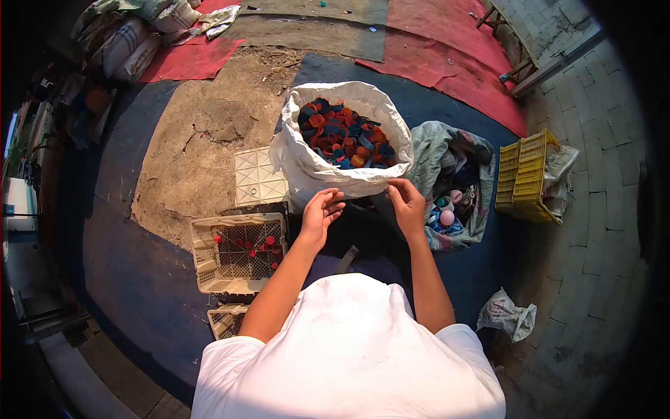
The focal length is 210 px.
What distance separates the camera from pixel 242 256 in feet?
3.364

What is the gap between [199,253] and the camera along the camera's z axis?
912 mm

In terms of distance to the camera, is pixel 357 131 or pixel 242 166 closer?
pixel 357 131

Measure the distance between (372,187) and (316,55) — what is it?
5.343 ft

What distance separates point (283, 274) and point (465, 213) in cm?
84.4

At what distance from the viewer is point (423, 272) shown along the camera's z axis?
1.342 ft

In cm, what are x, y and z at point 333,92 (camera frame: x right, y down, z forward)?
(1.5, -32.3, 52.5)

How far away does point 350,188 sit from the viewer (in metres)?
0.568

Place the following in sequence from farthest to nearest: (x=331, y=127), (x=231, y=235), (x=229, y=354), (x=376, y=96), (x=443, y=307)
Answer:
(x=231, y=235) → (x=331, y=127) → (x=376, y=96) → (x=443, y=307) → (x=229, y=354)

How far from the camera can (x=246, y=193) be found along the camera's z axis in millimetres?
1162

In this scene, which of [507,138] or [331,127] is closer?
[331,127]

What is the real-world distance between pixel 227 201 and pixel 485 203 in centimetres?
161.6

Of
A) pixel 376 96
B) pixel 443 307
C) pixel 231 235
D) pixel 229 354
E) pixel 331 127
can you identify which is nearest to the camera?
pixel 229 354

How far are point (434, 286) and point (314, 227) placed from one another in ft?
0.939

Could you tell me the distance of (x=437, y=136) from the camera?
69.4 centimetres

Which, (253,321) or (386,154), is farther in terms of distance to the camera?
(386,154)

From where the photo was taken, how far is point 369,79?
1.557m

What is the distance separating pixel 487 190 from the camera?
73.9 cm

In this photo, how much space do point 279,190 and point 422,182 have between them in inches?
29.63

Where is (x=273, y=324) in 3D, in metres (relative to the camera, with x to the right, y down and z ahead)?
(-0.113, 0.238, 0.393)

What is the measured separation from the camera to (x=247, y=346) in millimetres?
293

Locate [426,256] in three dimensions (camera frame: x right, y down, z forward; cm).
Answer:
(21.0, 9.7, 41.7)

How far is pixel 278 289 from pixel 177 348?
2451 mm
